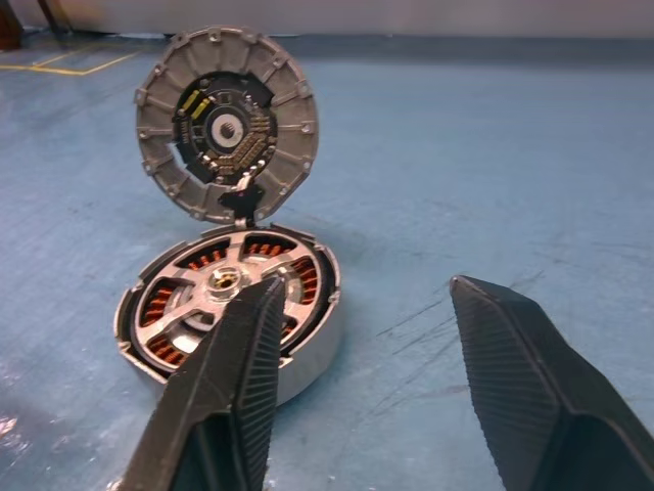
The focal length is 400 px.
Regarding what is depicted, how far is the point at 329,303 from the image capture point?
168mm

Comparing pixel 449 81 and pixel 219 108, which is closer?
pixel 219 108

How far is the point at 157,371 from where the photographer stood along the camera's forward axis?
0.152m

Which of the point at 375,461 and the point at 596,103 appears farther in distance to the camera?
the point at 596,103

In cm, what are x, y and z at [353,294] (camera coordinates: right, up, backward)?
(1.7, -2.6, -21.5)

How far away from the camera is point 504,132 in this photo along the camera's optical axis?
0.344 metres

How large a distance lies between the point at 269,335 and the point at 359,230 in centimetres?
18.1

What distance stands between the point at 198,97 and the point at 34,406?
0.162m

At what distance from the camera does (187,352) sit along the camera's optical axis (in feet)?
0.473

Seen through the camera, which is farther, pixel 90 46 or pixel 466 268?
pixel 90 46

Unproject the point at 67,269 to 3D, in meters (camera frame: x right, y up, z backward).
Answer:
(-0.159, -0.015, -0.252)

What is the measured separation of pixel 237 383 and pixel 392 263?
0.175 meters

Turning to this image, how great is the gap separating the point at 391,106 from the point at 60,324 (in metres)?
0.341

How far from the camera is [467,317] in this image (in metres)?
0.092

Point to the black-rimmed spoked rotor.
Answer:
(227, 292)

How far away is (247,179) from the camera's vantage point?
0.684 ft

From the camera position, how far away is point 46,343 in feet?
0.679

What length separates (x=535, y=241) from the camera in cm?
23.2
